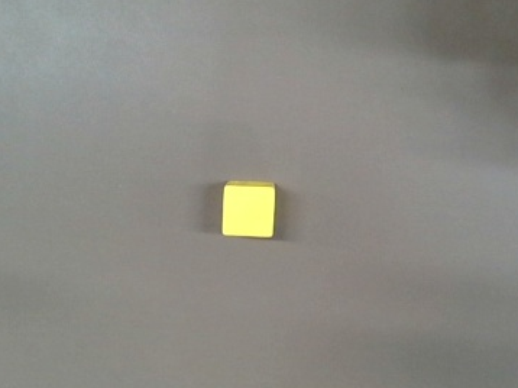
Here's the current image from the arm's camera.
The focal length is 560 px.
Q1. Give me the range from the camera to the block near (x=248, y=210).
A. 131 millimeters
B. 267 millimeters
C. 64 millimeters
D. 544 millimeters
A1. D. 544 millimeters

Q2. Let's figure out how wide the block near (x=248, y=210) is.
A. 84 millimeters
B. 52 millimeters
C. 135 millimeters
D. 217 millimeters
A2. B. 52 millimeters

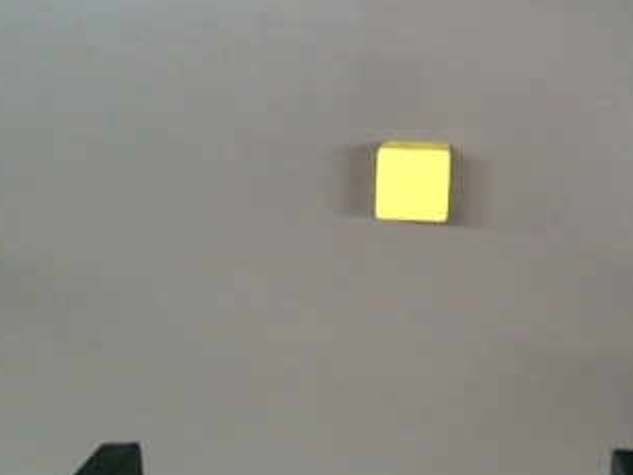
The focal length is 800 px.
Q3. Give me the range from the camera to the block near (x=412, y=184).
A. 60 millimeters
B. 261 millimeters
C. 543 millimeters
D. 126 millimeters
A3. C. 543 millimeters

